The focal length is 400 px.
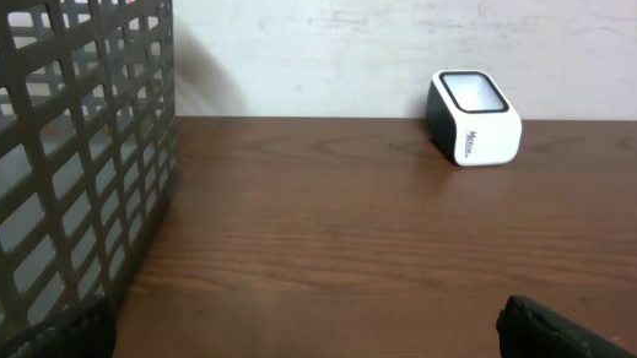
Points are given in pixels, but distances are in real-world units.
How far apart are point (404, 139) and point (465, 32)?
0.174 m

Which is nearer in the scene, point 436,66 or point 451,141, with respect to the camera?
point 451,141

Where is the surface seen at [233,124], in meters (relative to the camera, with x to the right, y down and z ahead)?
(-0.127, -0.082, 0.593)

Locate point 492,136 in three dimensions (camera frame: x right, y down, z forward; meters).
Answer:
(0.209, -0.051, 0.486)

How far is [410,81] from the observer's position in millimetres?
600

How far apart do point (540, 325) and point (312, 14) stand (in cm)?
52.6

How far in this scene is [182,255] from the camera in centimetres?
35.2

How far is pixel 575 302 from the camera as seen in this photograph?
329mm

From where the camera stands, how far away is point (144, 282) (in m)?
0.323

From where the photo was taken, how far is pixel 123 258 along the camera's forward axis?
284 mm

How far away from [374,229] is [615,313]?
0.203m

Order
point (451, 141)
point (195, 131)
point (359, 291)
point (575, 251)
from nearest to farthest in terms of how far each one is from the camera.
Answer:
point (359, 291) < point (575, 251) < point (451, 141) < point (195, 131)

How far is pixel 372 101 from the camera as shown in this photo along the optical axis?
61.3 centimetres

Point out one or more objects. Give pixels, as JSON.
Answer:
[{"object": "dark grey mesh basket", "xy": [31, 141]}]

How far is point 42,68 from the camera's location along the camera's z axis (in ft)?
0.522

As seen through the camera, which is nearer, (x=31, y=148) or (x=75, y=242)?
(x=31, y=148)

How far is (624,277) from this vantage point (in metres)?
0.355

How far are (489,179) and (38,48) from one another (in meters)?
0.463
